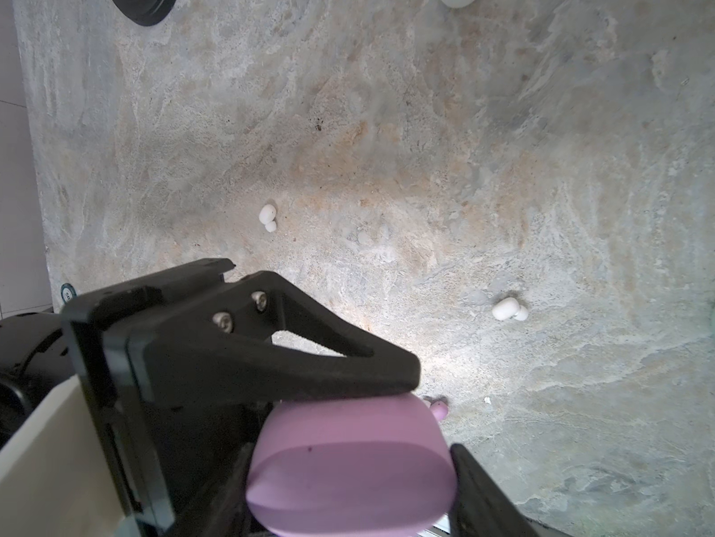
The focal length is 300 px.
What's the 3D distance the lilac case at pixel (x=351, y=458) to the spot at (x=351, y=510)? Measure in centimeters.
It's about 1.6 cm.
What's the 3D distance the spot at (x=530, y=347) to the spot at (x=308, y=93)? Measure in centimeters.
It's about 30.7 cm.
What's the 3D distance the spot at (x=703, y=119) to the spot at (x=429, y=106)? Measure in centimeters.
It's about 18.2 cm.
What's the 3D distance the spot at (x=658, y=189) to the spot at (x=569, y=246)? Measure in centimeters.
It's about 6.2 cm.
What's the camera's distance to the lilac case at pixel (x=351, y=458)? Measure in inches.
About 3.0 in from the camera.
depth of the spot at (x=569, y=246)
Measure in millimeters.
Approximately 249 mm.
